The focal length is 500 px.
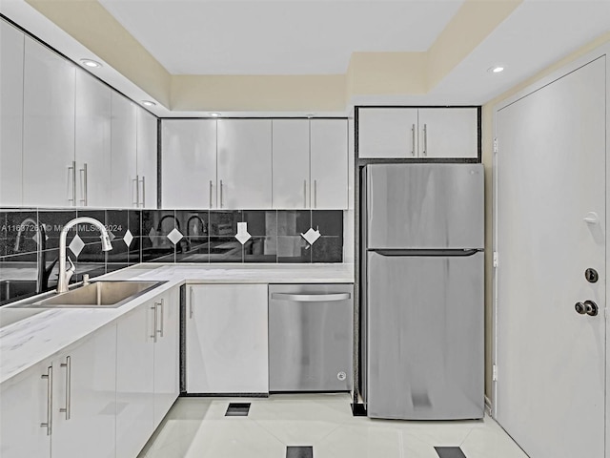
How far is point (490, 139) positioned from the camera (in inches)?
134

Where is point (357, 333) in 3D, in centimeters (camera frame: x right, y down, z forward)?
(38, 76, 365)

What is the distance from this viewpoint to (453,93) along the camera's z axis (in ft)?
10.5

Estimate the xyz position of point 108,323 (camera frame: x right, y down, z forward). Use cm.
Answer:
(-86, 42, 221)

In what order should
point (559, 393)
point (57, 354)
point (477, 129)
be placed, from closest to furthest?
point (57, 354)
point (559, 393)
point (477, 129)

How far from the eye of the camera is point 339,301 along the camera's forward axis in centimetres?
369

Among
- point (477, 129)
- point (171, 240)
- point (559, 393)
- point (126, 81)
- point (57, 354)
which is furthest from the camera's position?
point (171, 240)

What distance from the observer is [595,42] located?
7.26 feet

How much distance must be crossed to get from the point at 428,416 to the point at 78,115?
9.09ft

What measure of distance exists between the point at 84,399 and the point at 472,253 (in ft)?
7.88

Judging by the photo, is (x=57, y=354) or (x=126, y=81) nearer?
(x=57, y=354)

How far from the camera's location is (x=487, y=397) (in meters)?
3.49

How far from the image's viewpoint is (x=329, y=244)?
14.4ft

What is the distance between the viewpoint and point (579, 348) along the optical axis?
2.32 m

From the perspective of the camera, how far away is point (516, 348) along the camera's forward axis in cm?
301

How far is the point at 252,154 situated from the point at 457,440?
2521mm

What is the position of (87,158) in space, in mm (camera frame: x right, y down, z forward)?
(-1187, -382, 2750)

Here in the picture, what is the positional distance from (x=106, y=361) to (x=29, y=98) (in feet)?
3.90

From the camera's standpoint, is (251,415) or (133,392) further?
(251,415)

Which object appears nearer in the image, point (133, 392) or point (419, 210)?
point (133, 392)

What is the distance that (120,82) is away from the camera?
3.00m

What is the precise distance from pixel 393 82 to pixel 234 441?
8.10 ft

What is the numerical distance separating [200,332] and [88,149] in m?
1.57
